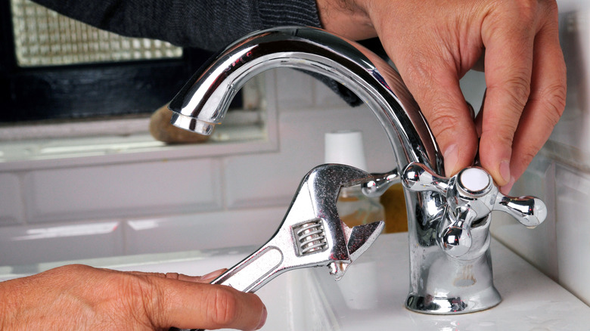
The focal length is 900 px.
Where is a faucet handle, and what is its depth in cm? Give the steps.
Location: (470, 203)
Edge pixels: (402, 182), (542, 220)
Apparent size = √((542 − 402)² + (220 − 182)²) = 145 px
Actual size ≈ 7.0 cm
Distance from the camera = focal length × actual size ÷ apparent size = 900 × 7.0 ÷ 145 = 43.4 cm
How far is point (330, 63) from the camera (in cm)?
46.0
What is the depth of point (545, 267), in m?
0.520
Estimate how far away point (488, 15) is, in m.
0.428
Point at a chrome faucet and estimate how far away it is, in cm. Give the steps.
Location: (414, 150)
Edge pixels: (241, 38), (498, 295)
Apparent size = √((498 − 241)² + (295 − 38)²) = 363 px
Actual size ≈ 18.6 cm
Distance from the camera = focal length × actual size ÷ apparent size = 900 × 18.6 ÷ 363 = 46.1 cm
